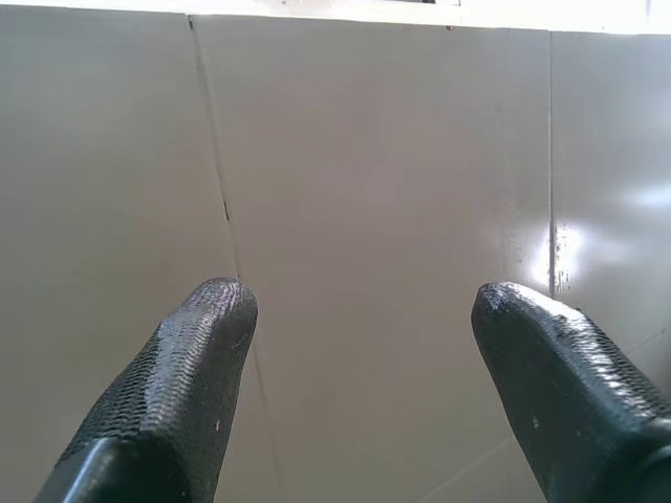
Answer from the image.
(1) Distance of pixel [150, 63] from the lens? Use centimeters.
Solution: Estimated at 14.2 cm.
(2) What is the depth value of the dark tiled wall at [367, 157]? Use centimeters.
Solution: Approximately 19.6 cm.
(3) Estimate the distance between the camera and pixel [147, 161]. Use centimeters.
Solution: About 14.7 cm from the camera.
(4) Is distance camera to pixel [199, 34] smaller than 30 cm?
Solution: Yes.
